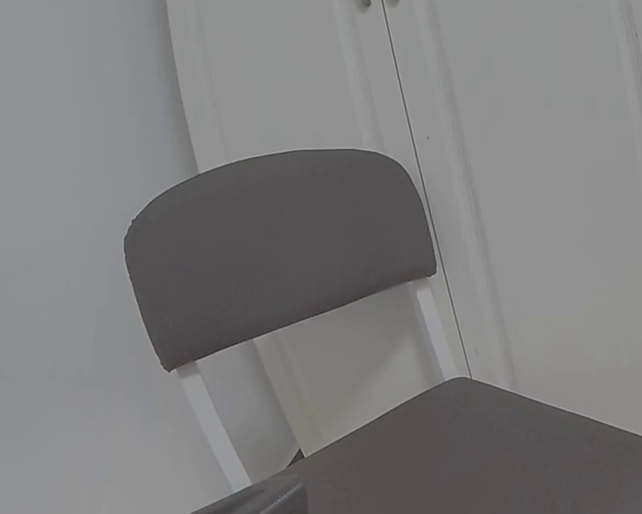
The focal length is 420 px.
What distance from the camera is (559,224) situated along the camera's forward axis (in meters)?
0.54

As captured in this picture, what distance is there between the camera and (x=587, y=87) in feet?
1.57

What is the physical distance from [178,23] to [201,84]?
0.13 metres

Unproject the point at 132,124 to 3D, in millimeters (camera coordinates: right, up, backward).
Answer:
(-428, 284, -945)

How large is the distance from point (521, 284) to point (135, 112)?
34.96 inches

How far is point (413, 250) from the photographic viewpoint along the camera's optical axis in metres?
0.59

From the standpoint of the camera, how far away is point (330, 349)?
2.482 ft

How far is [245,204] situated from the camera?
524 mm

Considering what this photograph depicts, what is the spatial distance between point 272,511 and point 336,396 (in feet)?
2.36

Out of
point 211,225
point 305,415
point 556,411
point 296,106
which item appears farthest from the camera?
point 305,415

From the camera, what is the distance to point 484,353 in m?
0.64

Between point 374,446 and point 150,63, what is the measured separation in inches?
38.59

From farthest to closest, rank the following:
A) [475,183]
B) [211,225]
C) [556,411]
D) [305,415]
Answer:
[305,415]
[475,183]
[211,225]
[556,411]

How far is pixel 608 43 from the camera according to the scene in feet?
1.48

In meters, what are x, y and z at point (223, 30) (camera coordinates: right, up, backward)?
(-0.188, 0.379, -0.712)

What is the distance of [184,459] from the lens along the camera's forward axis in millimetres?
874

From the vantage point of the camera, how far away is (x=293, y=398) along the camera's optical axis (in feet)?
2.69

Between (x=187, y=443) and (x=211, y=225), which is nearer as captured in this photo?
(x=211, y=225)

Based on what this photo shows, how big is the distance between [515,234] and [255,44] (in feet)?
1.71

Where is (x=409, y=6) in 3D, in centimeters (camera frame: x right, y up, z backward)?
(10.4, 36.9, -56.7)

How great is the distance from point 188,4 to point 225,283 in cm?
54.3

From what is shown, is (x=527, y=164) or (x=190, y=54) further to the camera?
(x=190, y=54)

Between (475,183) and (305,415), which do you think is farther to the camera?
(305,415)
